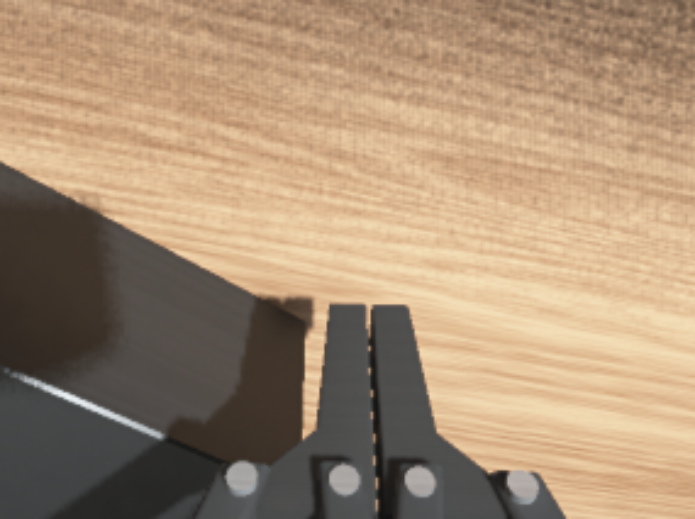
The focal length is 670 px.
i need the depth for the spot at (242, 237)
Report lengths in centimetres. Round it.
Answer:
17 centimetres
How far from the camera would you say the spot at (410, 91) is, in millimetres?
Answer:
145 millimetres
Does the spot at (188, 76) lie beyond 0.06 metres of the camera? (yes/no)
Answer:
Yes
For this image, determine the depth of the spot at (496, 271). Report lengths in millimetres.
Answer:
179 millimetres
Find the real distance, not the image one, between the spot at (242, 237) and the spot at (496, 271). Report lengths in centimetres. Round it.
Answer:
7 centimetres
